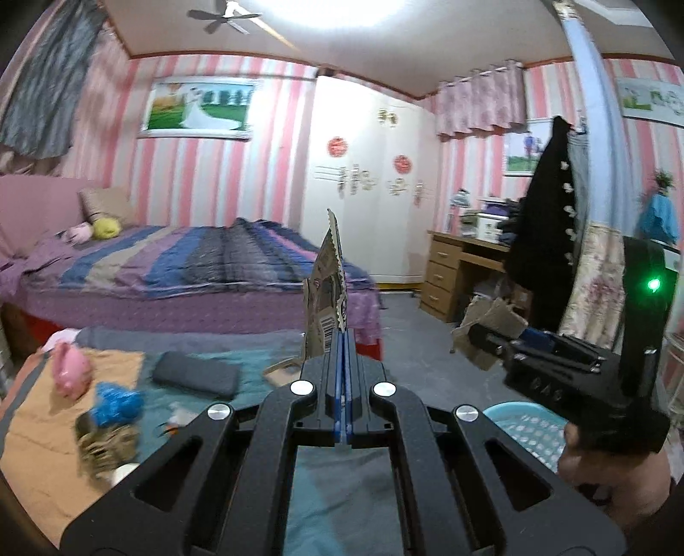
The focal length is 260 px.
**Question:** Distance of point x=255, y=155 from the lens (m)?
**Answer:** 2.58

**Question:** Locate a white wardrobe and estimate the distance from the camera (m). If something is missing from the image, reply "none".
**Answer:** x=367, y=171, 2.49 m

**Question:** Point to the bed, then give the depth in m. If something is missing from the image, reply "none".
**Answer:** x=205, y=265, 0.99 m

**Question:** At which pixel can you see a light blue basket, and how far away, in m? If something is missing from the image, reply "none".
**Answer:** x=532, y=432, 0.34 m

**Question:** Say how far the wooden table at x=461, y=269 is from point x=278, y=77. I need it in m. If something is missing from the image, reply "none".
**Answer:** 2.84

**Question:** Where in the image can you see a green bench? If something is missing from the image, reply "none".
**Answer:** none

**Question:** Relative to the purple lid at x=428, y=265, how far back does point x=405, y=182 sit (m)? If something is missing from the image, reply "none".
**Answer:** none

